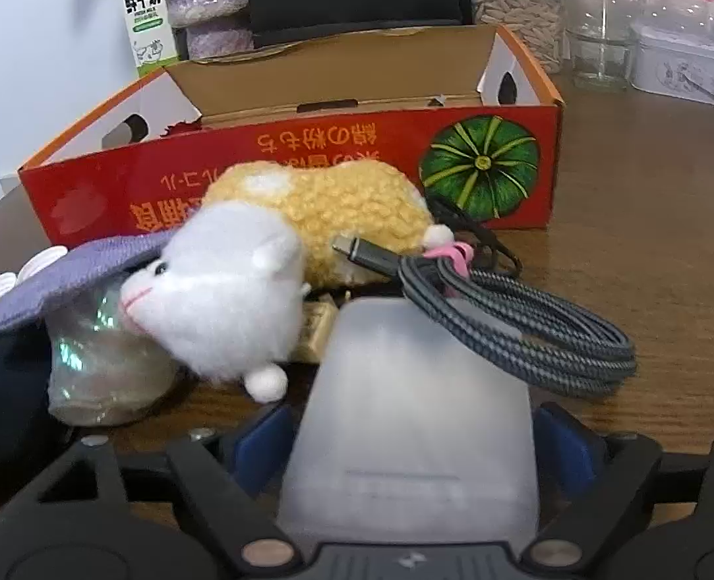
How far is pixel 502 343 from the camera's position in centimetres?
12.0

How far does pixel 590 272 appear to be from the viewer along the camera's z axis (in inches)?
8.46

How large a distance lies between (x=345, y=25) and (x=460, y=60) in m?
0.181

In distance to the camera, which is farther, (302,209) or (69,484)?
(302,209)

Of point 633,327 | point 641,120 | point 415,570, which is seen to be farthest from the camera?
point 641,120

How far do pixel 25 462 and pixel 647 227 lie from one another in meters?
0.321

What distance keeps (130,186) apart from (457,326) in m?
0.215

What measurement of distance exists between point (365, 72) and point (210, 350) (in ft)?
1.147

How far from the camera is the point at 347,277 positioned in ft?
0.607

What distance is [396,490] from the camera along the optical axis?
9.6 centimetres

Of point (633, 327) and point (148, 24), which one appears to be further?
point (148, 24)

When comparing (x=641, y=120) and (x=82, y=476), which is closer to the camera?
(x=82, y=476)

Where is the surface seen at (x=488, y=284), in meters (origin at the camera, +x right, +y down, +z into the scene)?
(0.040, -0.002, 0.148)

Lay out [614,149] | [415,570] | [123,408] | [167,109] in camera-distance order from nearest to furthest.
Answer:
[415,570] < [123,408] < [614,149] < [167,109]

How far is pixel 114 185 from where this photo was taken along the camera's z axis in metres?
0.256

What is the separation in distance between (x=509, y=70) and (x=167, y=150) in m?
0.236

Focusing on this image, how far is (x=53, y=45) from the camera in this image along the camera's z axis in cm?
76.1

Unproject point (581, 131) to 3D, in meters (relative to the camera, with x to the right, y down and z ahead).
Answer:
(0.173, -0.126, 0.343)

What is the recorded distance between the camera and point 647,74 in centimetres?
40.5

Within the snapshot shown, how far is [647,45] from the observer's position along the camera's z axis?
386 millimetres

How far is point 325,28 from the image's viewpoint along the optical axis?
51.1 cm

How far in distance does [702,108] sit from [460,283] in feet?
1.405

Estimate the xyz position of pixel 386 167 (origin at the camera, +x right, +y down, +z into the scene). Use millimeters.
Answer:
(12, -52, 205)
